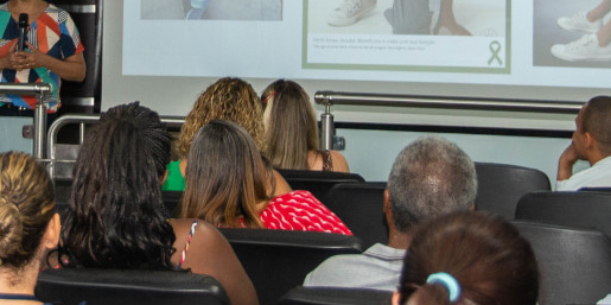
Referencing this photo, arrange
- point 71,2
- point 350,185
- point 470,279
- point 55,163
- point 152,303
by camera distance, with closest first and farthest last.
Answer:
1. point 470,279
2. point 152,303
3. point 350,185
4. point 55,163
5. point 71,2

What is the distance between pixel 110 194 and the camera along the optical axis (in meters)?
2.50

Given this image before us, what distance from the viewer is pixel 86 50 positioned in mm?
7459

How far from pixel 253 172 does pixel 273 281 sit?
1.13ft

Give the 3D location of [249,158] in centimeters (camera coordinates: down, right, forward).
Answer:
(1, -14, 303)

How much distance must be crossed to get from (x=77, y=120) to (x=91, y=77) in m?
2.69

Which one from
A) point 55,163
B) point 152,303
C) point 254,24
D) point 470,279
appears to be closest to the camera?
point 470,279

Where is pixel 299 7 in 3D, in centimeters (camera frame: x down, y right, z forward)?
(-65, -3, 547)

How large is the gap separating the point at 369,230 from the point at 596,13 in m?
2.21

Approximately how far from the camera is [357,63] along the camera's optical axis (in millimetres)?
5453

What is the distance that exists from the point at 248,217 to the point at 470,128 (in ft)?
8.36

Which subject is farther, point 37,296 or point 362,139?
point 362,139

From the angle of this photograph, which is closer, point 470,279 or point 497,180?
point 470,279

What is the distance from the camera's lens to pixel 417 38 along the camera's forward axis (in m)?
5.41

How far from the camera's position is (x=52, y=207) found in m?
2.08

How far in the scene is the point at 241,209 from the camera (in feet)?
9.98

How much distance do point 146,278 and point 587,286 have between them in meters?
1.14

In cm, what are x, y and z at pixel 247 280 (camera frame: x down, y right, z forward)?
(27, -13, 261)

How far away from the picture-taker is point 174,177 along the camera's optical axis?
3.77 meters

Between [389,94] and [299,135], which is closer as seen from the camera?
[299,135]

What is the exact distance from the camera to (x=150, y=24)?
5589 mm

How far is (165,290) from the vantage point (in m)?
2.12

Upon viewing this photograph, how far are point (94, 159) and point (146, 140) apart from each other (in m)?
0.16
